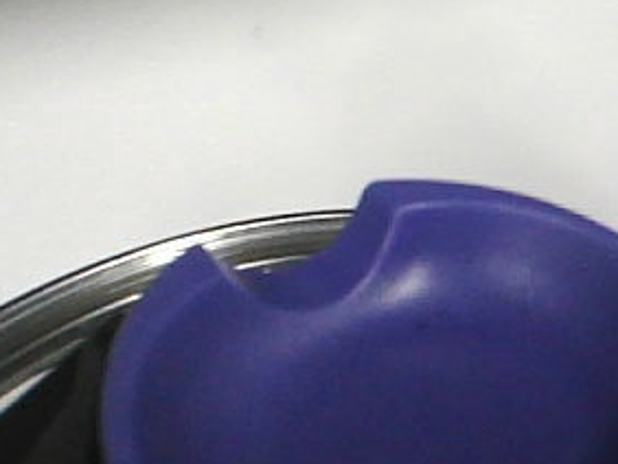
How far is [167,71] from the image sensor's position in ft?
1.179

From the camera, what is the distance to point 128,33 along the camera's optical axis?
0.350 m

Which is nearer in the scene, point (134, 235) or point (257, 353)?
point (257, 353)

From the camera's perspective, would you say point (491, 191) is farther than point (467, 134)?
No

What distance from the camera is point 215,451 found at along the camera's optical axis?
10.8cm

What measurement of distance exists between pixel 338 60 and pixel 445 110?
0.047 metres

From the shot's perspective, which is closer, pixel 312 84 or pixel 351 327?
pixel 351 327

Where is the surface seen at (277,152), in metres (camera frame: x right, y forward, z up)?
(-0.011, 0.384, 0.028)

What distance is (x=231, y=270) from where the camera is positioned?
0.397ft

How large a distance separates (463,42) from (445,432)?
284mm

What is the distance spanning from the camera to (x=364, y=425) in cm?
11.4

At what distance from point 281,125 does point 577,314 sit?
26.7 cm

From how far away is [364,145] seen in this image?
391 mm

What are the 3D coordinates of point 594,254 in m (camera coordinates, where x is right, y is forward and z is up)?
(0.032, 0.121, -0.003)

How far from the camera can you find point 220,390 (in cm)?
11.2

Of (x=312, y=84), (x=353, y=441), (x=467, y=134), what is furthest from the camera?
(x=467, y=134)

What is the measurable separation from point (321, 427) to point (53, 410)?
0.099 feet

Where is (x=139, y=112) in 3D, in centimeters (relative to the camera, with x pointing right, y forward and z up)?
(-5.6, 36.4, 4.0)

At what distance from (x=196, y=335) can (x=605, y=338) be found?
0.043 m

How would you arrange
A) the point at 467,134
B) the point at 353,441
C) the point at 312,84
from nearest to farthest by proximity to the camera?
the point at 353,441
the point at 312,84
the point at 467,134

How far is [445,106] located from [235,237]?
224 mm

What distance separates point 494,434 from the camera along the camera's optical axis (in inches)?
4.43

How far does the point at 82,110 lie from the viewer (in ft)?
1.177
